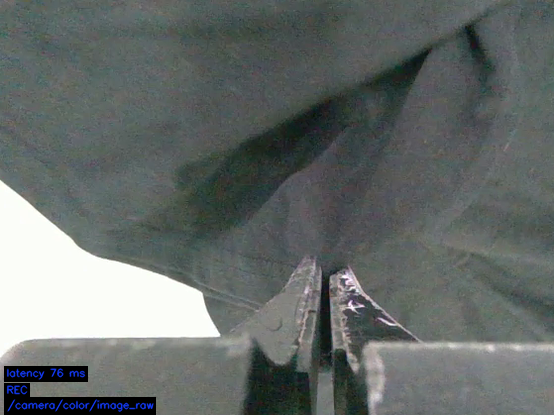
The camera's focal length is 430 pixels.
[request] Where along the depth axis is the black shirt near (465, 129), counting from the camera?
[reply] 19.6 centimeters
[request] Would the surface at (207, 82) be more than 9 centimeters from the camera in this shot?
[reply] Yes
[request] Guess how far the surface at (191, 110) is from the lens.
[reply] 21.8 centimeters
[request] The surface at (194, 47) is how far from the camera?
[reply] 21.5 centimeters
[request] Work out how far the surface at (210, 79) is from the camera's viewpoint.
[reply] 21.5 centimeters
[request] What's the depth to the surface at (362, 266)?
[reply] 21.5 centimeters
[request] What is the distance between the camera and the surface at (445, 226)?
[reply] 20.6 centimeters
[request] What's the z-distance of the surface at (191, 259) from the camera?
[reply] 22.9 centimeters
